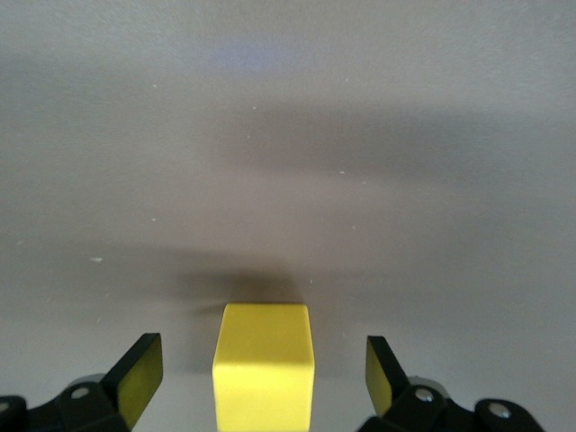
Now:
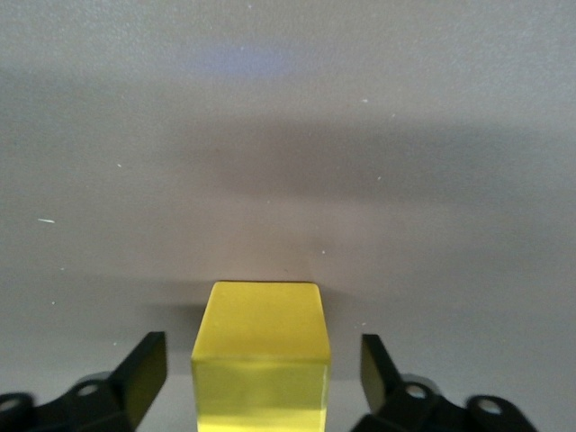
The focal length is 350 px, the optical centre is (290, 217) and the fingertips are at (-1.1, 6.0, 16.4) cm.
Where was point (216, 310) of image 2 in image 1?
[228, 329]
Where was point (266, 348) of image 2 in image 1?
[266, 361]
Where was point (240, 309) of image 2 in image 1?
[246, 328]
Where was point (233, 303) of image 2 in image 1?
[241, 323]
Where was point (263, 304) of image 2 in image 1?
[264, 323]
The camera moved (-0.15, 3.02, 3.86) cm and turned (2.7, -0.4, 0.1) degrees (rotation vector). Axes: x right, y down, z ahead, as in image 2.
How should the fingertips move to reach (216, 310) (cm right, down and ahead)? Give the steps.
In image 1: (228, 329)
Lens distortion: small
With the camera's turn undone = (228, 329) rotated by (-2.7, 0.4, -0.1) degrees = (230, 347)
Shift in y = 347 − 310 = 37 px
Pixels from centre = 347 − 217 = 130 px
Depth = (focal length × move down − pixels from centre × move ahead) / shift = (350 × 3.02 − 130 × 3.86) / 37 = (1057 − 501.8) / 37 = 555.2 / 37 = 15.0 cm
Right of the camera = (x − centre x) × depth / focal length = (216 − 290) × 15.0 / 350 = -3.2 cm
Down from the camera = (y − centre y) × depth / focal length = (310 − 217) × 15.0 / 350 = 4.0 cm
From the fingertips = (right, down, depth) − fingertips = (-3.2, 4.0, 15.0) − (-1.1, 6.0, 16.4) = (-2.1, -2.0, -1.4) cm
Would the fingertips close on that exact spot? no
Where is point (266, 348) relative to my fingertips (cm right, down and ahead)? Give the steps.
In image 1: (266, 361)
Lens distortion: small
With the camera's turn undone = (266, 361) rotated by (-2.7, 0.4, -0.1) degrees = (268, 381)
Shift in y = 381 − 348 = 33 px
Pixels from centre = 381 − 217 = 164 px
Depth = (focal length × move down − pixels from centre × move ahead) / shift = (350 × 3.02 − 164 × 3.86) / 33 = (1057 − 633.04) / 33 = 423.96 / 33 = 12.8 cm
Right of the camera = (x − centre x) × depth / focal length = (266 − 290) × 12.8 / 350 = -0.9 cm
Down from the camera = (y − centre y) × depth / focal length = (348 − 217) × 12.8 / 350 = 4.8 cm
From the fingertips = (right, down, depth) − fingertips = (-0.9, 4.8, 12.8) − (-1.1, 6.0, 16.4) = (0.2, -1.2, -3.6) cm
Would the fingertips close on that exact spot? maybe
